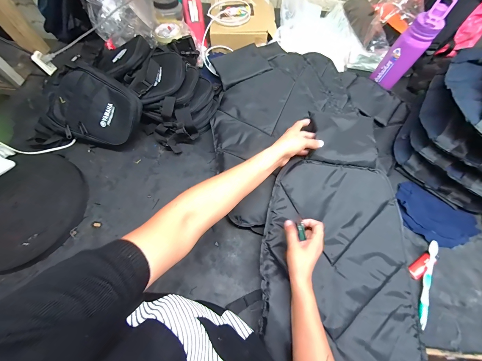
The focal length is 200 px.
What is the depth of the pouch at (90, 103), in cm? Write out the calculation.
Opposite edges: (45, 85), (133, 131)
Real size ~ 26.5 cm
Size in pixels = sqrt((133 - 45)**2 + (131 - 85)**2) = 99 px
Distance from the camera = focal length * real size / size in pixels = 200 * 26.5 / 99 = 53.5 cm
